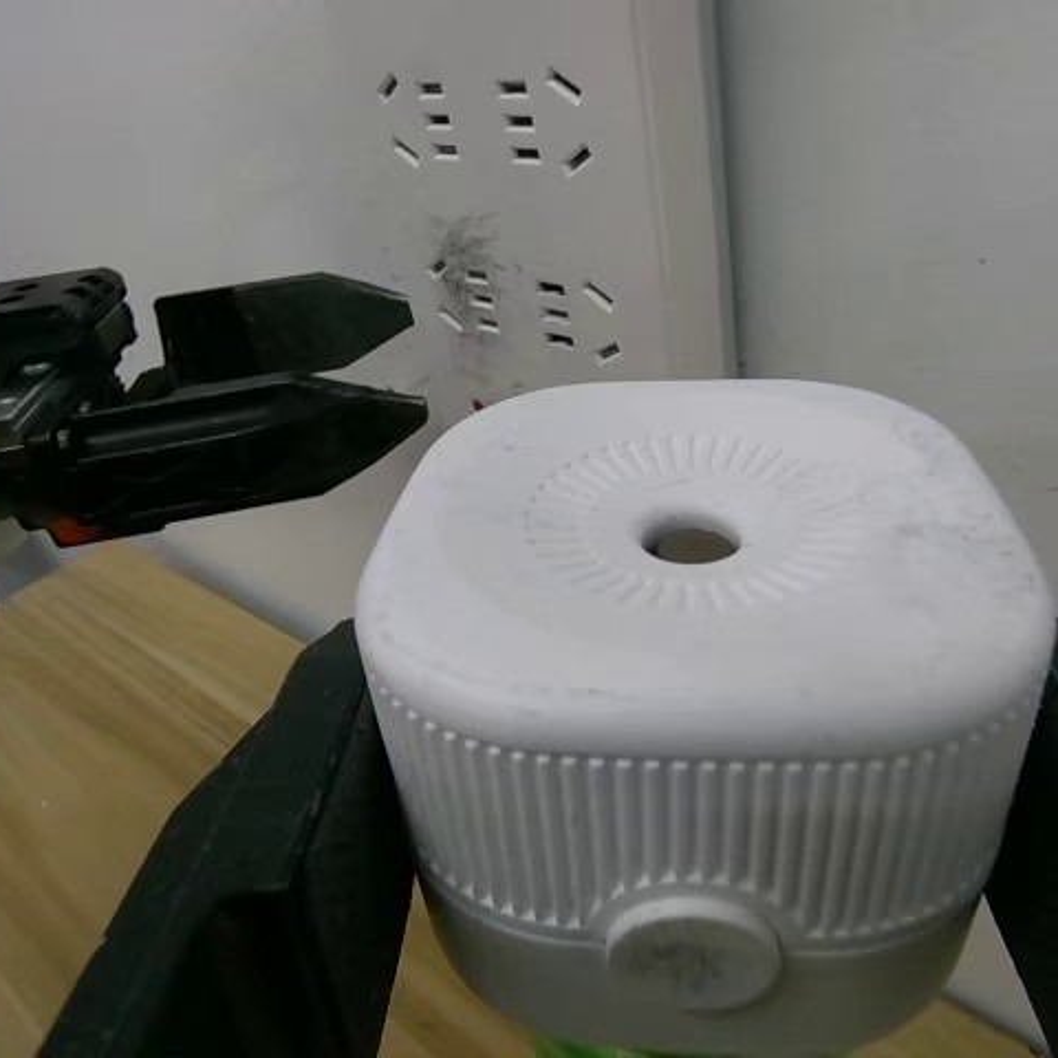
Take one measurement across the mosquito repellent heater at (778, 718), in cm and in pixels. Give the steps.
Real size ≈ 5.0 cm
Endpoints: (378, 718), (1037, 718)
Size in pixels = 1037 - 378 = 659 px
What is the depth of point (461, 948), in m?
0.075
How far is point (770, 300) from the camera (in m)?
0.211
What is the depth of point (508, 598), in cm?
6.8
